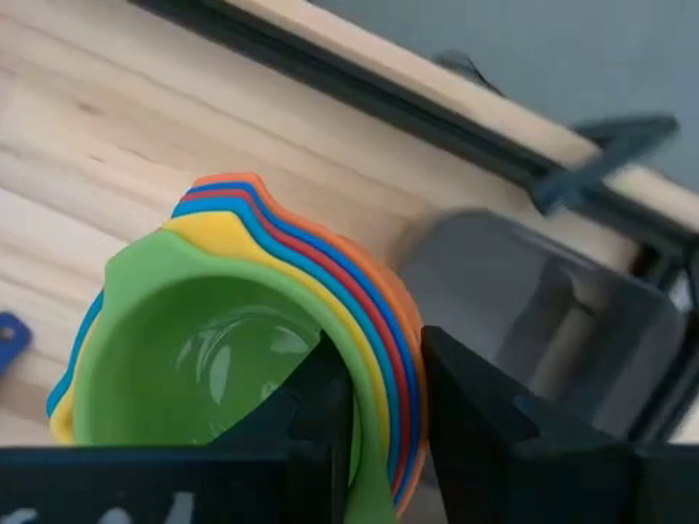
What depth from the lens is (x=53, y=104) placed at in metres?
0.278

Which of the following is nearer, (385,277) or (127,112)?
(385,277)

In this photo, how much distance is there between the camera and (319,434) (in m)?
0.060

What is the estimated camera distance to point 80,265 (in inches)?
11.72

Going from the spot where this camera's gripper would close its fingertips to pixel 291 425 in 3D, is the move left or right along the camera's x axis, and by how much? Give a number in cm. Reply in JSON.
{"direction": "left", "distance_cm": 1.7}

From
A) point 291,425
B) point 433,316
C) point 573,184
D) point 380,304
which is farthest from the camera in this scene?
point 433,316

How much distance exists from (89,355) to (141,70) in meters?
0.236

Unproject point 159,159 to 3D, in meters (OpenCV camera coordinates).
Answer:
(-0.117, -0.063, 0.287)

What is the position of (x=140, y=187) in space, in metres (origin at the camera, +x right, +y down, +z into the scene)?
(-0.130, -0.046, 0.289)

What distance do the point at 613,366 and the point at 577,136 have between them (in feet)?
0.487

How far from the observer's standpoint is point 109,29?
27.1 cm

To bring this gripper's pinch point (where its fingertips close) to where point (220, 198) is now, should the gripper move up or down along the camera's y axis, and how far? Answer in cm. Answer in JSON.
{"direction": "up", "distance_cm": 3.2}

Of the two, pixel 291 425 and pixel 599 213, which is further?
pixel 599 213

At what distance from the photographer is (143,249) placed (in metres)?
0.092

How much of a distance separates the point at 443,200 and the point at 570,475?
258 millimetres

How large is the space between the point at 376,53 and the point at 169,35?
12.1 centimetres

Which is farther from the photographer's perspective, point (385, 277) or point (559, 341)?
point (559, 341)

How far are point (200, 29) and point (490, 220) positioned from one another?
0.207 m

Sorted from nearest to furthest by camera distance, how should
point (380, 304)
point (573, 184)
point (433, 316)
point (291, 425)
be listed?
point (291, 425)
point (380, 304)
point (573, 184)
point (433, 316)

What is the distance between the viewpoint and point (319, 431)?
0.200 feet

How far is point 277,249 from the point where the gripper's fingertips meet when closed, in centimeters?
3.6

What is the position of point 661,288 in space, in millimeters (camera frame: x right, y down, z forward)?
(194, 17, 293)

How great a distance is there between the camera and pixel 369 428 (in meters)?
0.084

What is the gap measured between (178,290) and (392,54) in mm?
225

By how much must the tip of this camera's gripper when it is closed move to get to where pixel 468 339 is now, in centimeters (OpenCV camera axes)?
(6.9, 3.3, 20.4)

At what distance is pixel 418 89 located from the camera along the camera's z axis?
0.275 meters

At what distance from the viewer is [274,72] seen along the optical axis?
27.9 centimetres
